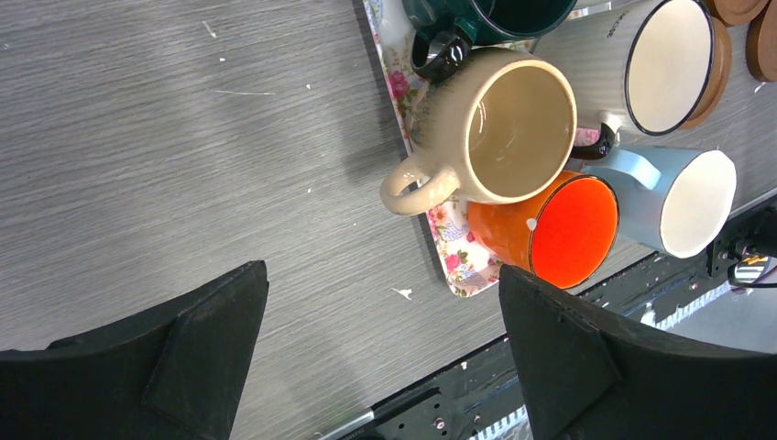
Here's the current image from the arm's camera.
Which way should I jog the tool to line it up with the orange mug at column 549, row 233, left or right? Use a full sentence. Aligning the TCP with the orange mug at column 549, row 233 requires a shift to the right.
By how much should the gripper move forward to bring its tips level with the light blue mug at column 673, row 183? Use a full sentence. Depth-wise, along the approach, the light blue mug at column 673, row 183 lies in front of the fingers by 4.5in.
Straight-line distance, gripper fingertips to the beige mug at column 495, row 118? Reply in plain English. Straight-line range from the fingertips to the beige mug at column 495, row 118: 7.5in.
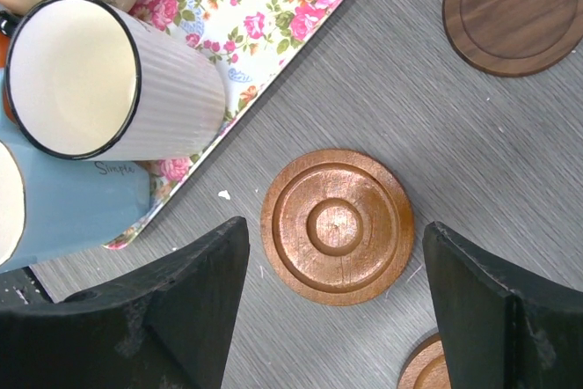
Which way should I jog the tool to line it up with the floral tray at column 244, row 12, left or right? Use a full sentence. Aligning the TCP with the floral tray at column 244, row 12 requires a shift to the left.
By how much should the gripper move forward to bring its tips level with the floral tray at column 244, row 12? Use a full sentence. Depth-wise, along the approach, the floral tray at column 244, row 12 lies in front of the fingers by 7.6in.
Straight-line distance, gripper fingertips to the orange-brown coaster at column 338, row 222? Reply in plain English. Straight-line range from the fingertips to the orange-brown coaster at column 338, row 222: 4.6in.
